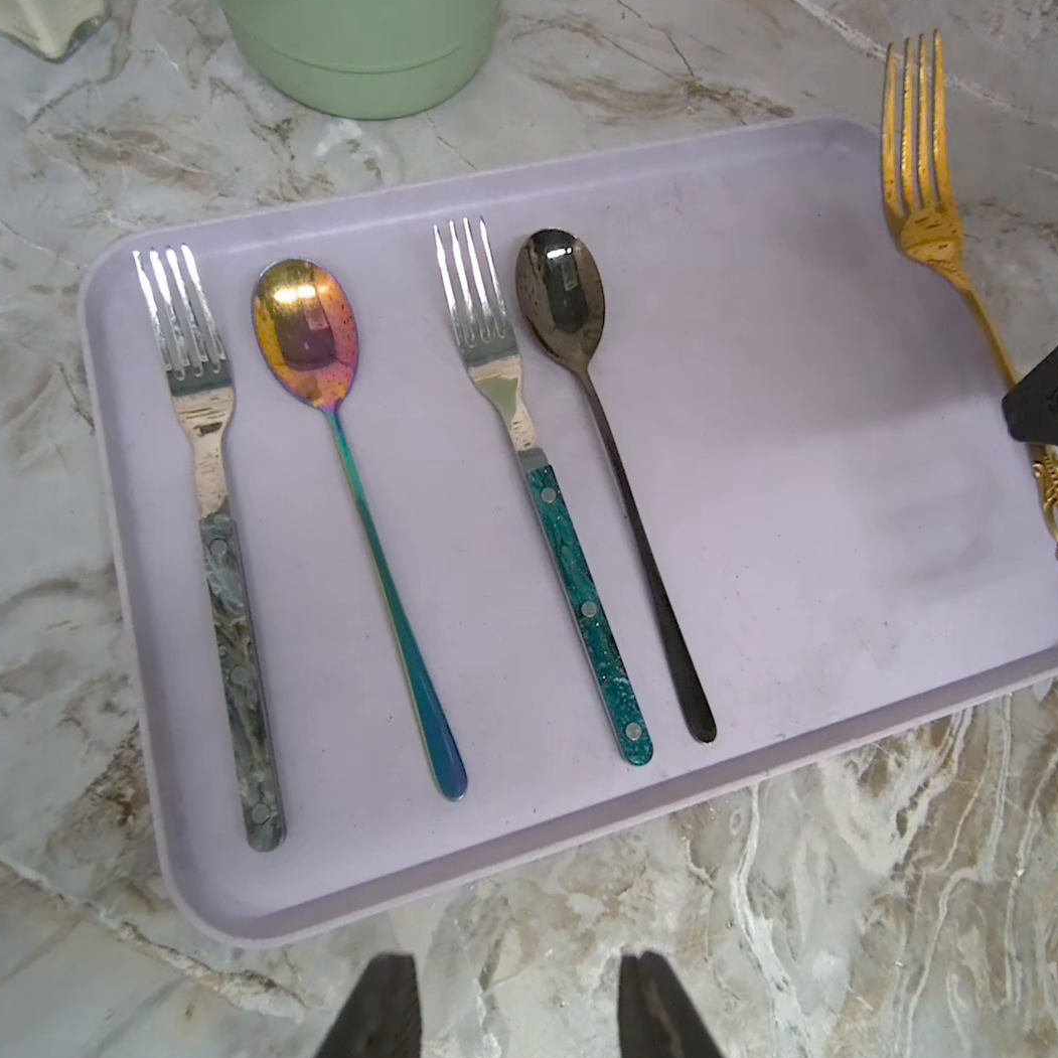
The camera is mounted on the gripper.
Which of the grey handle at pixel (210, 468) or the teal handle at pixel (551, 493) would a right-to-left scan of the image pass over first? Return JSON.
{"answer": "the teal handle"}

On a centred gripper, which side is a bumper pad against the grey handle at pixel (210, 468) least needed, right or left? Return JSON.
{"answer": "right"}

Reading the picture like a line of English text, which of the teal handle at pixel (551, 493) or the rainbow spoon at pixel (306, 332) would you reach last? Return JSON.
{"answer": "the teal handle"}

